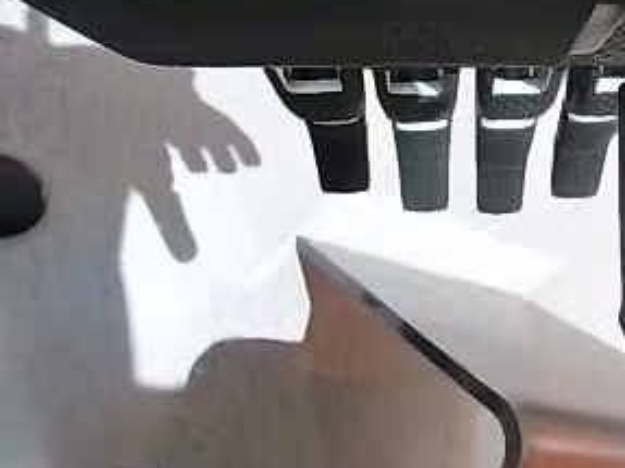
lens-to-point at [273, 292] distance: 653 millimetres
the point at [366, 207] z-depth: 678 millimetres
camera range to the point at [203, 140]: 624 millimetres
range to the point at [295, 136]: 649 millimetres
